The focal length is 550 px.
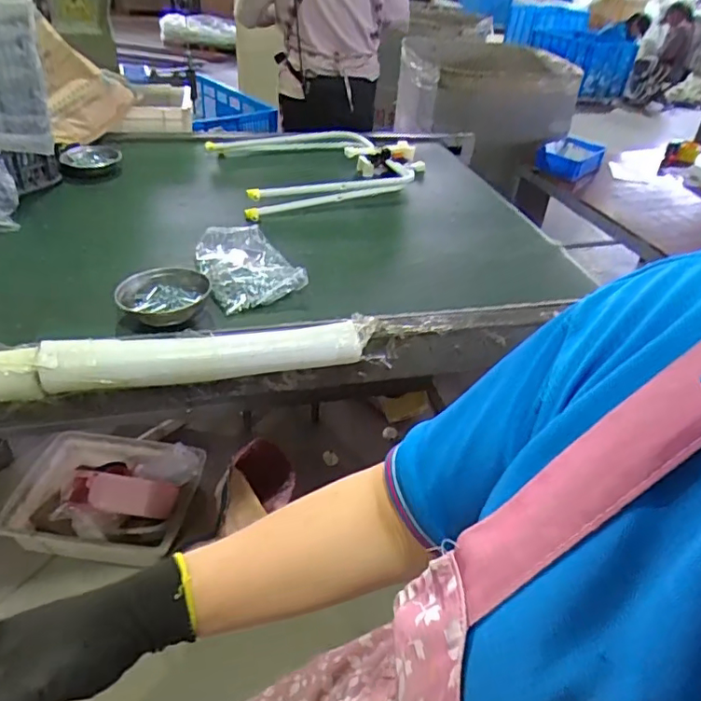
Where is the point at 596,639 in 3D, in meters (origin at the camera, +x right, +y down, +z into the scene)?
(0.082, 0.096, 0.183)

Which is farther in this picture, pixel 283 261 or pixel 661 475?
pixel 283 261

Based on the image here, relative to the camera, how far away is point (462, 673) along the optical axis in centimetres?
20.9

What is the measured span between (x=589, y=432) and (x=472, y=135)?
6.903ft

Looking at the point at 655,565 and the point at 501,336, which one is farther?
the point at 501,336

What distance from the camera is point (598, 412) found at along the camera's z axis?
226 millimetres

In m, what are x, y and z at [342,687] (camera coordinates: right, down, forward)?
(-0.008, 0.342, 0.558)

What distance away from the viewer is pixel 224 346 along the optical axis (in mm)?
893

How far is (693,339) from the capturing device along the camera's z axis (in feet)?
0.707

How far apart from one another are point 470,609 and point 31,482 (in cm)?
170.9

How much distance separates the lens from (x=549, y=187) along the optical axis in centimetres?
253.5

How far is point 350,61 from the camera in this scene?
234.3 centimetres

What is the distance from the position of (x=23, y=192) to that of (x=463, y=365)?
108.8 centimetres

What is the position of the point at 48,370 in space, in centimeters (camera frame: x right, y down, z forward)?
(-44.3, 2.9, 80.8)

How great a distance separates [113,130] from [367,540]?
5.489 ft

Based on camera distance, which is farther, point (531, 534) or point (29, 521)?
point (29, 521)

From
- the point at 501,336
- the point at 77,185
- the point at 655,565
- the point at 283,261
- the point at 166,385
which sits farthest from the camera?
the point at 77,185

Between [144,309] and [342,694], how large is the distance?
675 mm

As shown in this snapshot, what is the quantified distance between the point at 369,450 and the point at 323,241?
0.935 metres

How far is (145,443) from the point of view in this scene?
1789 mm

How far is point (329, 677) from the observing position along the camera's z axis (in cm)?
57.7

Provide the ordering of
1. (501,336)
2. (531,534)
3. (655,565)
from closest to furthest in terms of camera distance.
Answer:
(655,565) → (531,534) → (501,336)

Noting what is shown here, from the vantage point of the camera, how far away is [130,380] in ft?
2.773
